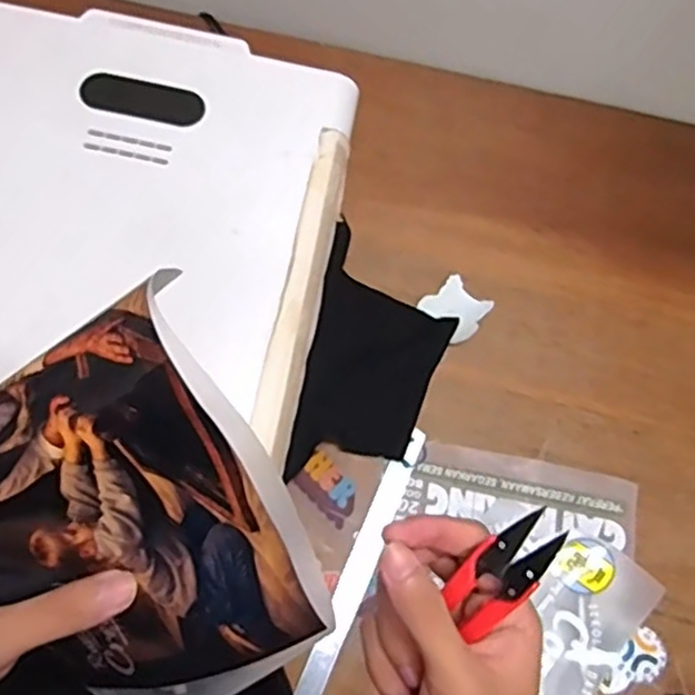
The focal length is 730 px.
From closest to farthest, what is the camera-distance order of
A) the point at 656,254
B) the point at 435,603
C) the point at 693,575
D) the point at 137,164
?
the point at 435,603
the point at 137,164
the point at 693,575
the point at 656,254

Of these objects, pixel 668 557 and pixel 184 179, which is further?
pixel 668 557

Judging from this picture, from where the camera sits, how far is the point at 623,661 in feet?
2.521

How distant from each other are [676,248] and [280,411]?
58.6cm

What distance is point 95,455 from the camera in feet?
0.824

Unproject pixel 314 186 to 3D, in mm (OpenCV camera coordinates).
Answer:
(-34, -154, 701)

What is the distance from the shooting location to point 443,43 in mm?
1008

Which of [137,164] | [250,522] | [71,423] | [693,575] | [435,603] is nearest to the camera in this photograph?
[71,423]

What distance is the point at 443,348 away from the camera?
83.8 cm

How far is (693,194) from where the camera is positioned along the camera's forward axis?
3.236 feet

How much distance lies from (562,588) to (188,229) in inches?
19.89

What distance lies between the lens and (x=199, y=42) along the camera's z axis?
75.5cm

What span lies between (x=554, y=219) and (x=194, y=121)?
1.553 feet

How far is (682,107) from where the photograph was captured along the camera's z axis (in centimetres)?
105.3

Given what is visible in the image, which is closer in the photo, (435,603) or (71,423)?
(71,423)

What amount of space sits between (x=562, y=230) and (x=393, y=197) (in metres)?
0.212

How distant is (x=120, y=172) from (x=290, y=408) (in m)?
0.278

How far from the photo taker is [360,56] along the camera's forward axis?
1.017 meters

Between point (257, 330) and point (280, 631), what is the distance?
0.405 metres

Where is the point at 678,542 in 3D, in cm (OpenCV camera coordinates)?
(35.8, 21.3, 82.7)

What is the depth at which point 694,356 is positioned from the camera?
0.898 m

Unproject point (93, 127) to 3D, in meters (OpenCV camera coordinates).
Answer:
(-0.246, -0.212, 0.687)

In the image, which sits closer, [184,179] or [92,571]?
[92,571]
